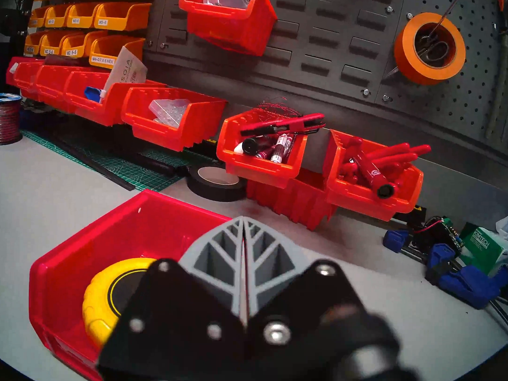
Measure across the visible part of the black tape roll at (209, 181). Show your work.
True span ≈ 10.5 cm
Edges: (187, 181), (246, 184)
Span in the image = sqrt((246 - 187)^2 + (184 - 181)^2) = 59 px
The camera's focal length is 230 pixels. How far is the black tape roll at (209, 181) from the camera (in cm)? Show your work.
Distance = focal length * true span / span in the image = 230 * 10.5 / 59 = 40.9 cm
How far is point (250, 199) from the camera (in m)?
0.42
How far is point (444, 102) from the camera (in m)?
0.35
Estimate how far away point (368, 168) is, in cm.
26.2
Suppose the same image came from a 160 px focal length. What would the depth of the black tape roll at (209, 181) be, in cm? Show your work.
Distance = focal length * true span / span in the image = 160 * 10.5 / 59 = 28.5 cm
